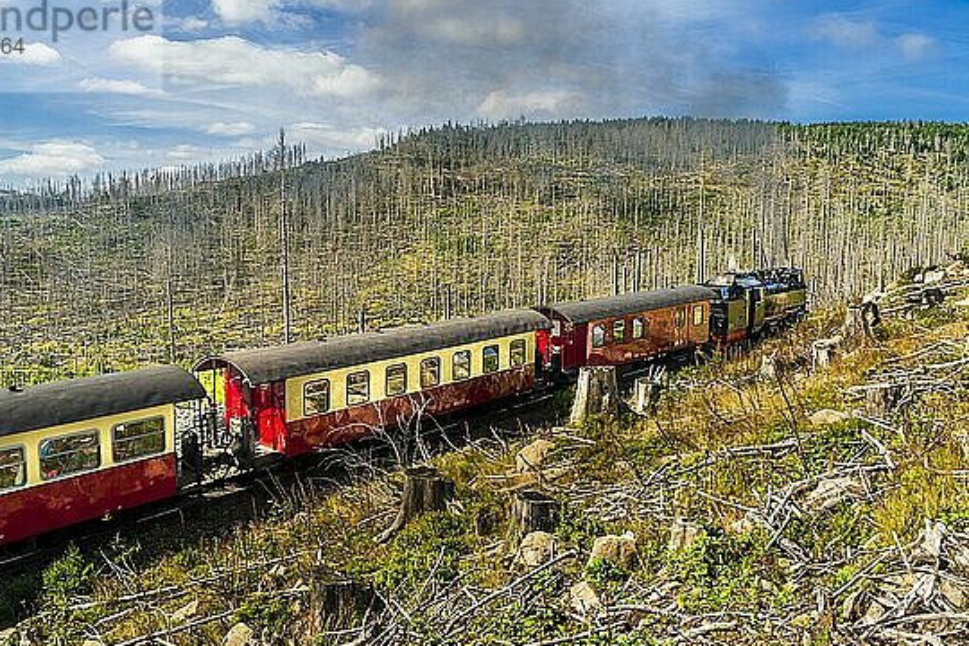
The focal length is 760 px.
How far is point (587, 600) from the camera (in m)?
6.641
